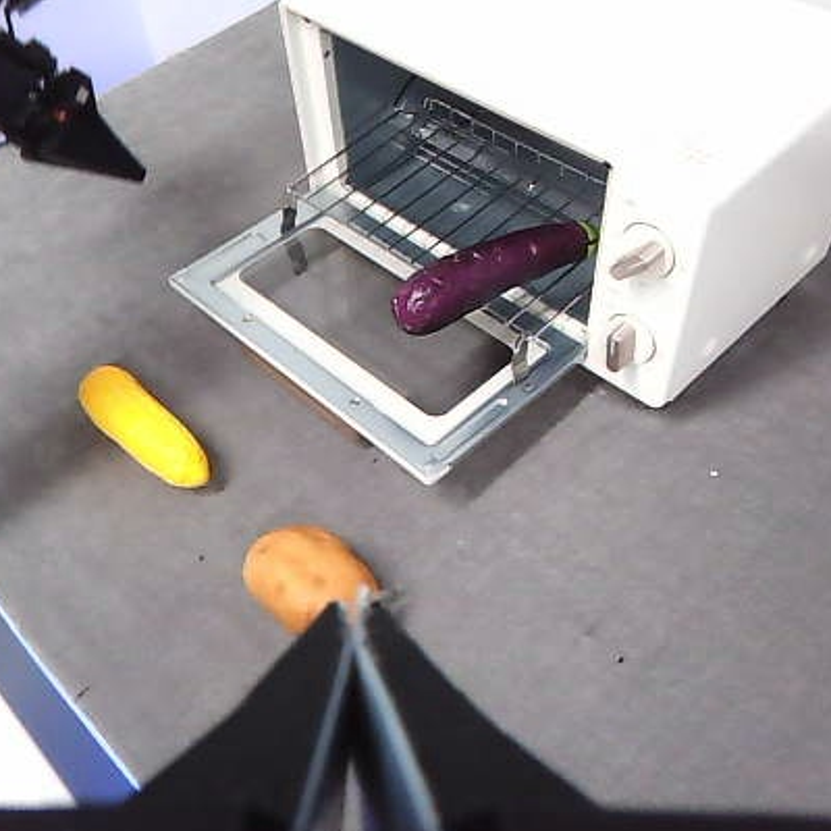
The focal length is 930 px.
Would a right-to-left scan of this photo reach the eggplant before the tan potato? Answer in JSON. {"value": "yes"}
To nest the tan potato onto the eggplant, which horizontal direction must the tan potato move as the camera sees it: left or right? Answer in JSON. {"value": "right"}
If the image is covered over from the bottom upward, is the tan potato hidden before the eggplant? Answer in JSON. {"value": "yes"}
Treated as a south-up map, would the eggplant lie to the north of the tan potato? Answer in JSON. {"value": "no"}
